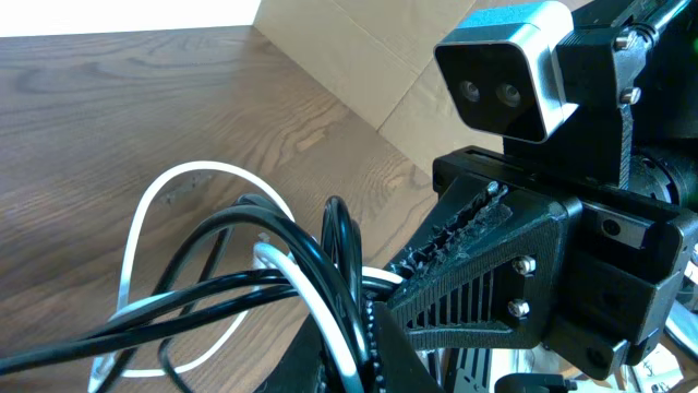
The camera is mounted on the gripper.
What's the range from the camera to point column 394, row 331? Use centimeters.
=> 7.6 cm
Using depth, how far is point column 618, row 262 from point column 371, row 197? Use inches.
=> 21.7 in
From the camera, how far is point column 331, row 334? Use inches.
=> 2.9 in
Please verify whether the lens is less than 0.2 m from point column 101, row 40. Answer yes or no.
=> no
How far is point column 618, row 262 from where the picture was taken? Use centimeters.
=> 12.3 cm
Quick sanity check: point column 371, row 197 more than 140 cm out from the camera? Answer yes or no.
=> no
